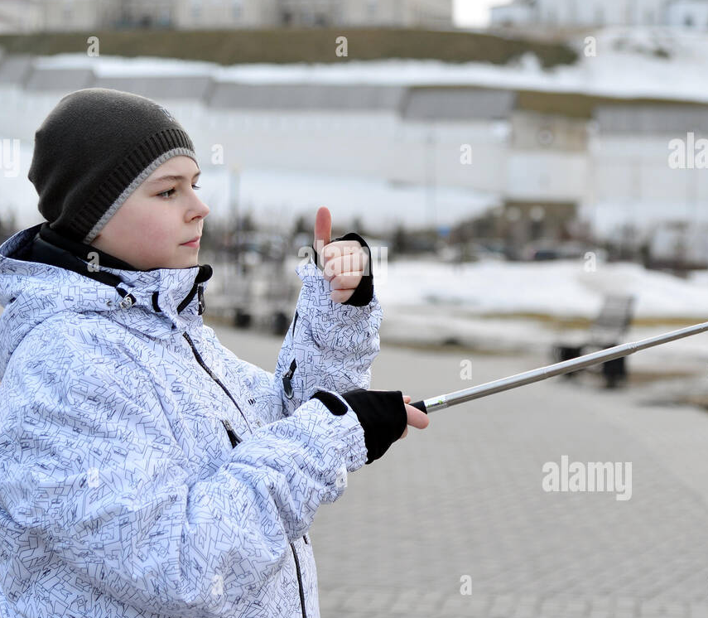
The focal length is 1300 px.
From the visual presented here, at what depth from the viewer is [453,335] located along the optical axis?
20.0 m

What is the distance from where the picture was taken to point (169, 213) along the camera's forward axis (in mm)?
1893

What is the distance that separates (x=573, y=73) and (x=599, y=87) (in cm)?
167

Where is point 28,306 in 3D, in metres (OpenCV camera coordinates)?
(-0.46, 0.00, 1.81)

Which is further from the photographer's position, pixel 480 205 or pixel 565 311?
pixel 480 205

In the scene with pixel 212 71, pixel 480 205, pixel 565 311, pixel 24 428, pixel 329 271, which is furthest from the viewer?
pixel 212 71

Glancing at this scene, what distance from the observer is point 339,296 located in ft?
6.81

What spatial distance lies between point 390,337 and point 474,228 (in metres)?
33.0

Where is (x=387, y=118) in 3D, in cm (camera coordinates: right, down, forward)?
(153, -863, 5862)

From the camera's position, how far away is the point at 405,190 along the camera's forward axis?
2211 inches

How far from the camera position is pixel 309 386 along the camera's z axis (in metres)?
2.19

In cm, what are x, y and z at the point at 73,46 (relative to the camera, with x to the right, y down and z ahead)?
(-1478, -1380, 6811)

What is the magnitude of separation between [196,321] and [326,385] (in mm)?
321

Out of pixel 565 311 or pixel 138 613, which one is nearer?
pixel 138 613

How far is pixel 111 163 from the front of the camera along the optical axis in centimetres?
185

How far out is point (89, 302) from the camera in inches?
70.8

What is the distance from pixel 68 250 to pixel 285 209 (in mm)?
51166

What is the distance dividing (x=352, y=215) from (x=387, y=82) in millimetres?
13838

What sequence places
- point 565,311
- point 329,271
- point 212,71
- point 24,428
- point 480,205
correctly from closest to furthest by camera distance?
point 24,428 → point 329,271 → point 565,311 → point 480,205 → point 212,71

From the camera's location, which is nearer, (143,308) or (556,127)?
(143,308)

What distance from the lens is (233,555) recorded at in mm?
1681

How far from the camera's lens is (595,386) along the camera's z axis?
1422cm

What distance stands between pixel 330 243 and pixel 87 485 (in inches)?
23.9
